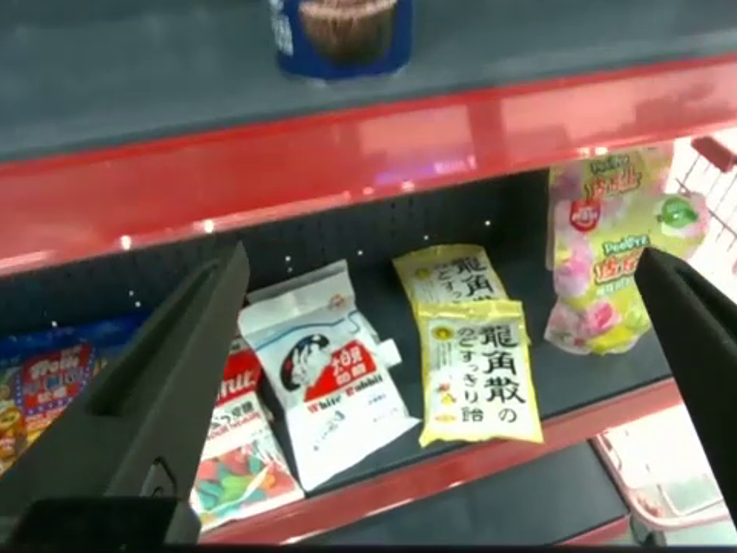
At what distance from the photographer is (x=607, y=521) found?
0.830m

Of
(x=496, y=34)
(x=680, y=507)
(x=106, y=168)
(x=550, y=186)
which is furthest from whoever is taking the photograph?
(x=680, y=507)

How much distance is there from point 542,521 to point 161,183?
2.810ft

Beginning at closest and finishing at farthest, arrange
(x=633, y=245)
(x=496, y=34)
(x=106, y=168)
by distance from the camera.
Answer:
1. (x=106, y=168)
2. (x=496, y=34)
3. (x=633, y=245)

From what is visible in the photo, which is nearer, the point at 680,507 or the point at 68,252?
the point at 68,252

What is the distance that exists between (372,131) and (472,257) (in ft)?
1.645

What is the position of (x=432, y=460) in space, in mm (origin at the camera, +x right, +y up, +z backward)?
(67, -193, -527)

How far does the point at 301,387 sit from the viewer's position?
0.545m

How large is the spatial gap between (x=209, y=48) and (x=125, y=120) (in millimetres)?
77

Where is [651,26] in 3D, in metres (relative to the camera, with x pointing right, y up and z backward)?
(0.154, 0.136, -0.266)

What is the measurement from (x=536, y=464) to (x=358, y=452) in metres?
0.503

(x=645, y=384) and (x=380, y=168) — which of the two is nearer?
(x=380, y=168)

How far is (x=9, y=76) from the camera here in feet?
0.818

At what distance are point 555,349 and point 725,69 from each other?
416 mm

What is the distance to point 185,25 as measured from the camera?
0.292m

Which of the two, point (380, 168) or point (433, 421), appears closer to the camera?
point (380, 168)

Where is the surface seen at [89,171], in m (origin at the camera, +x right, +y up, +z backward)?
(-0.106, 0.040, -0.202)

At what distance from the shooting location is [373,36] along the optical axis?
214mm

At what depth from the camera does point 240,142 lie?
21.0 centimetres

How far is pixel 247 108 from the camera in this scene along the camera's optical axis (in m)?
0.215

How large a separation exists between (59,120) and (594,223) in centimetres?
47.3

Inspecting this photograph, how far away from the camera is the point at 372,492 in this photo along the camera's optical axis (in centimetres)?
51.9

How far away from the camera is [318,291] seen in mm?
615
